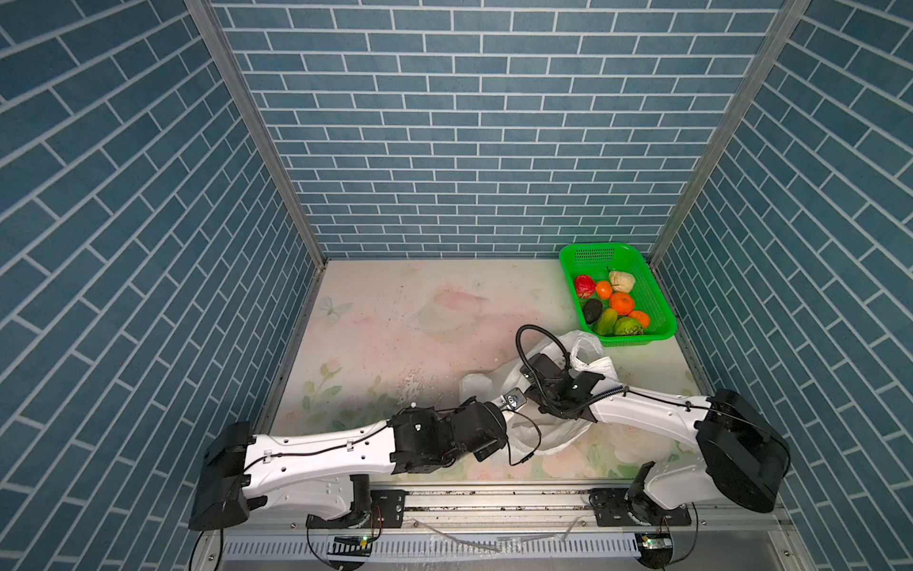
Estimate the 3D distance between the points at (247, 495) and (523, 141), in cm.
92.8
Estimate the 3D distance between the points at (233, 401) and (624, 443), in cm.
93.5
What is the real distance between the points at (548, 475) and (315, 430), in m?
0.571
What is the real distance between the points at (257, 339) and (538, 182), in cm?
89.3
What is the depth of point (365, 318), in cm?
108.4
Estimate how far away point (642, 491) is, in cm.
64.5
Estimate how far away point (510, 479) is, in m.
0.797
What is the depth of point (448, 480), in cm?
79.7
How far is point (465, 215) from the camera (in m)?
1.134
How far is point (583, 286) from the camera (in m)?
1.086
